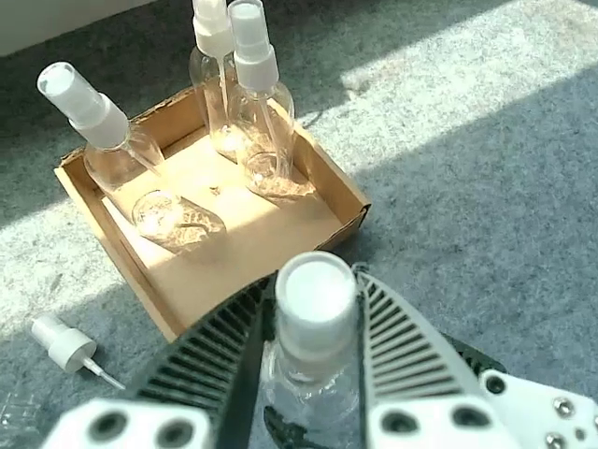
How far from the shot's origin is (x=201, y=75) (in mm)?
270

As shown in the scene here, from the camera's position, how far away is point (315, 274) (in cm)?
12.2

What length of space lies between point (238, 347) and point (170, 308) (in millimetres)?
200

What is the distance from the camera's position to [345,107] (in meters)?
0.360

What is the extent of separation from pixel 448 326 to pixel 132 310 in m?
0.215

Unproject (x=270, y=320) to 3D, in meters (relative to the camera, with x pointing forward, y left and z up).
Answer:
(0.123, 0.008, -0.028)

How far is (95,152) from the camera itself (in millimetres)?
217

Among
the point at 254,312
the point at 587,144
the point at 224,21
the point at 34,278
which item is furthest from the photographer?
the point at 587,144

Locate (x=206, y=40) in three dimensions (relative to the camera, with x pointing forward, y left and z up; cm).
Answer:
(24.1, 5.2, 10.4)

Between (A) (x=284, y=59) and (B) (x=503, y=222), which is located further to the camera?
(A) (x=284, y=59)

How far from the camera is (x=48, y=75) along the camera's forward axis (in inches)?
7.15

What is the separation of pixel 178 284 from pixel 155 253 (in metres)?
0.029

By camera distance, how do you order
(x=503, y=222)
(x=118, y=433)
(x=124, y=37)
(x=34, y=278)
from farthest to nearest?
(x=124, y=37) > (x=503, y=222) > (x=34, y=278) > (x=118, y=433)

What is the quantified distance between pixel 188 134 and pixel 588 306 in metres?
0.323

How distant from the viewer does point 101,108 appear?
0.635ft

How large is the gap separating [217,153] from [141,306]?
0.424ft

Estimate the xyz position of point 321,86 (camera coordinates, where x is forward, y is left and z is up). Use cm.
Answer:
(36.8, -2.0, 12.0)

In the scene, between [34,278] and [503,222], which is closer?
[34,278]

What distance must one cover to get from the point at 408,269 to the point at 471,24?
0.850 ft

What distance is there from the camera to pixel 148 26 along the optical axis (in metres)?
0.388

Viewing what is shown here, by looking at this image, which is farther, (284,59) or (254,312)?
(284,59)

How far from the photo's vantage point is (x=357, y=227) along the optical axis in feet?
1.006

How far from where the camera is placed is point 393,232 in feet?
1.029
